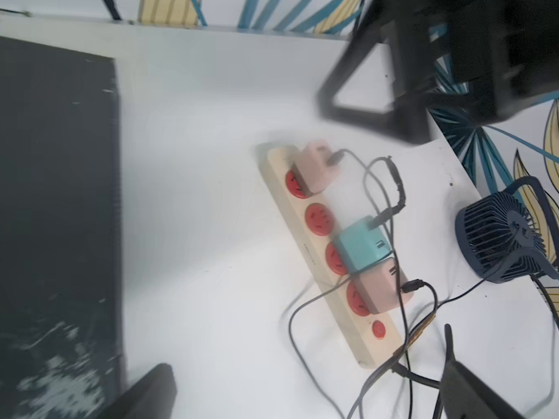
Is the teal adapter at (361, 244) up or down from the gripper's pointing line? down
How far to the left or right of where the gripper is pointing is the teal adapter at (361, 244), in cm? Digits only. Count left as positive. -5.4
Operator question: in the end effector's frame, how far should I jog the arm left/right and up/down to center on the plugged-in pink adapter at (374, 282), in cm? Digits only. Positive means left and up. [-6.6, -8.7]
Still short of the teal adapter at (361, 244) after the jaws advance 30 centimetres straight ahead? no
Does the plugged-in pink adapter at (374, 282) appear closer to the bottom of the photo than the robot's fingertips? no
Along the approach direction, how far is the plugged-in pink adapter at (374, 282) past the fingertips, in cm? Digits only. 15.1
